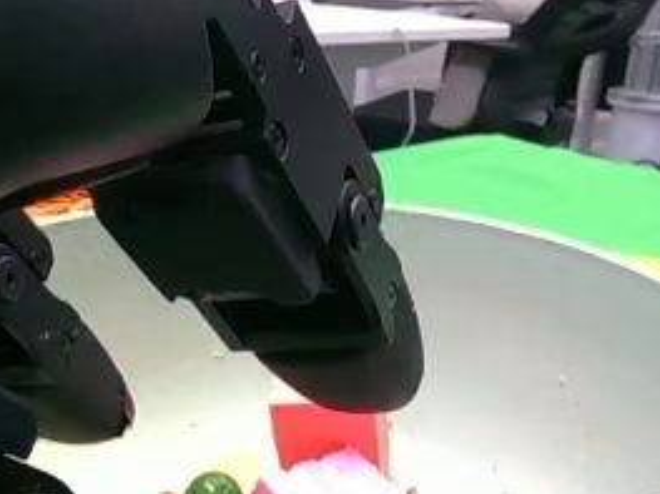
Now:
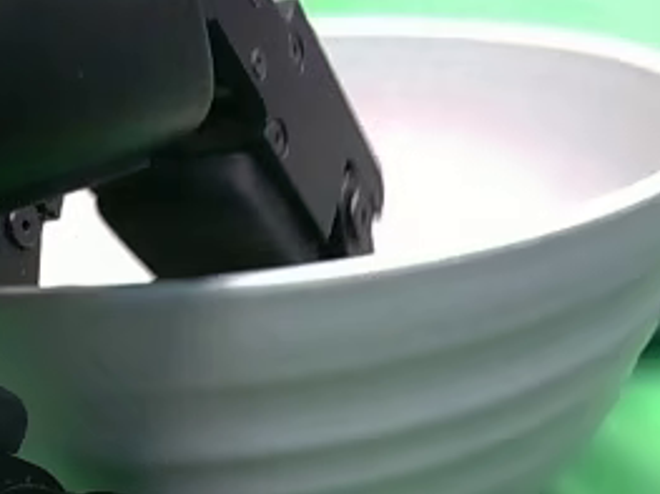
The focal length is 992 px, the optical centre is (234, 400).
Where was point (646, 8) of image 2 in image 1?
[603, 188]
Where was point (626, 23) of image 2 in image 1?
[590, 203]
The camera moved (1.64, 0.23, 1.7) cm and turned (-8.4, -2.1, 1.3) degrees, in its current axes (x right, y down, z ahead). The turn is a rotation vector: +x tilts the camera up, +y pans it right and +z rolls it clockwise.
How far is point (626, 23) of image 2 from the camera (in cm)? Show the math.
Same point in image 1: (590, 203)
Lens distortion: small
With the camera's turn undone = (590, 203) rotated by (8.4, 2.1, -1.3) degrees = (641, 33)
Shift in x = 641 - 626 = 15 px
Pixels from centre = 641 - 234 = 407 px
Depth = (focal length · move right - pixels from centre · move ahead) / shift = (992 · 1.64 - 407 · 1.7) / 15 = (1626.88 - 691.9) / 15 = 934.98 / 15 = 62.3 cm
